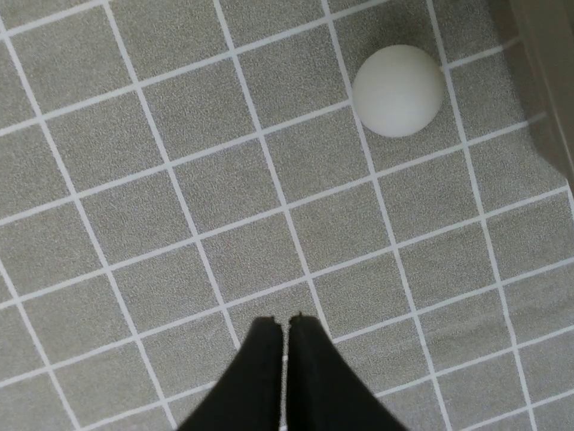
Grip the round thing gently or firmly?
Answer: Gently
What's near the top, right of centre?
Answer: A smooth white ball
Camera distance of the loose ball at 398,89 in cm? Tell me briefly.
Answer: The depth is 23.2 centimetres.
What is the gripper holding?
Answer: The gripper doesn't appear to be holding anything.
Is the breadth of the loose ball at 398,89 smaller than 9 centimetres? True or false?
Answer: True.
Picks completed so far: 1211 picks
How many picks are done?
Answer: 1211 picks
